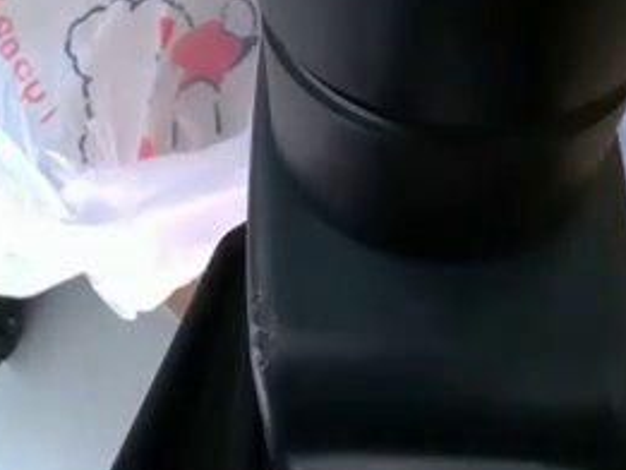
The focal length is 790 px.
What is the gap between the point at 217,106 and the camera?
16.43 inches

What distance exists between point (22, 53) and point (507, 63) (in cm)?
39.1

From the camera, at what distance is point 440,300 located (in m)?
0.078

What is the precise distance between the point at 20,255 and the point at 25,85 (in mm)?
140

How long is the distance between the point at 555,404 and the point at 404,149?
0.030 metres

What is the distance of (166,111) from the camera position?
43.4 cm

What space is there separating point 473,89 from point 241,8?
383 mm

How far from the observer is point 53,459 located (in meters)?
1.526

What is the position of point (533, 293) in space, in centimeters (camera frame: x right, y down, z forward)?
(2.2, 0.6, 7.9)

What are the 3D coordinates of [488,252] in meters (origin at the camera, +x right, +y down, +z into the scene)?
(0.018, 0.002, 0.080)

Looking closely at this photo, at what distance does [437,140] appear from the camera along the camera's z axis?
0.212ft

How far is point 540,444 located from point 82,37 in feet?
1.324

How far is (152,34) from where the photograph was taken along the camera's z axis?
44.4 cm

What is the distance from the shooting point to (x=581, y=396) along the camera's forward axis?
0.248ft

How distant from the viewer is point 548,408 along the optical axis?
0.248 ft

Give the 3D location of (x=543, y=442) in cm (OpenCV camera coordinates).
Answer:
(2.3, 2.1, 7.8)

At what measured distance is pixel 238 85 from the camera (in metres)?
0.413
